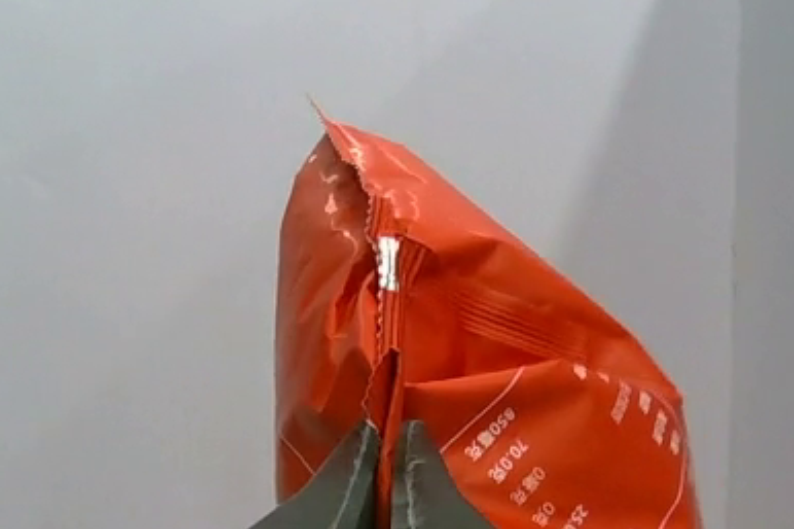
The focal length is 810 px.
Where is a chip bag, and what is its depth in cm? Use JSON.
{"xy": [420, 313], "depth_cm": 16.6}
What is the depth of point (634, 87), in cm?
73.2
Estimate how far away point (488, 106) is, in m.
0.70
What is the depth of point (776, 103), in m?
0.70
